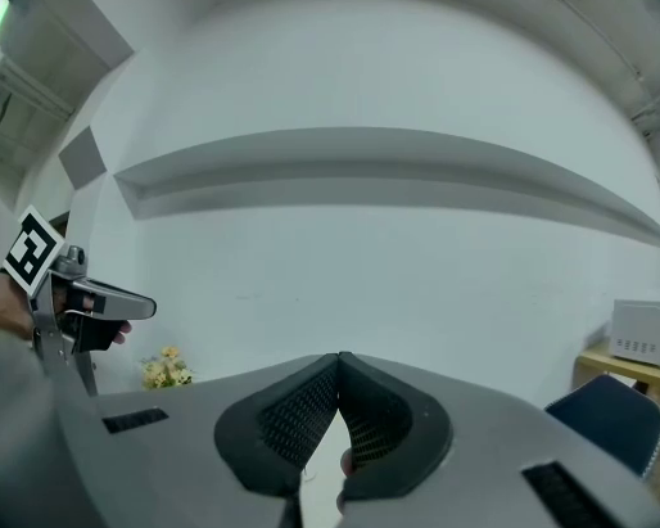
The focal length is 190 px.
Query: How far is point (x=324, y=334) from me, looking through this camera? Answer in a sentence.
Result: From the viewpoint of this photo, point (x=324, y=334) is 53.5 centimetres away.
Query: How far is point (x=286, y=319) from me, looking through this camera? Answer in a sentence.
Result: From the viewpoint of this photo, point (x=286, y=319) is 54.6 centimetres away.
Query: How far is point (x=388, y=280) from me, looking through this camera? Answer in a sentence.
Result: From the viewpoint of this photo, point (x=388, y=280) is 53.2 centimetres away.
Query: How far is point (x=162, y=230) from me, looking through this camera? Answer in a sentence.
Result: From the viewpoint of this photo, point (x=162, y=230) is 60.3 centimetres away.
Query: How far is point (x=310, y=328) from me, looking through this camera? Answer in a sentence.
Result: From the viewpoint of this photo, point (x=310, y=328) is 53.9 centimetres away.
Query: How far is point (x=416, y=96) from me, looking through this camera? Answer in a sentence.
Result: From the viewpoint of this photo, point (x=416, y=96) is 40.7 centimetres away.
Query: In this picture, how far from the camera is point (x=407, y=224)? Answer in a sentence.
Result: In camera coordinates, point (x=407, y=224) has a depth of 53.8 centimetres.
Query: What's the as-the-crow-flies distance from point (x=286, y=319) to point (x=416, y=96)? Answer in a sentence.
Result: The distance of point (x=286, y=319) from point (x=416, y=96) is about 73.5 centimetres.
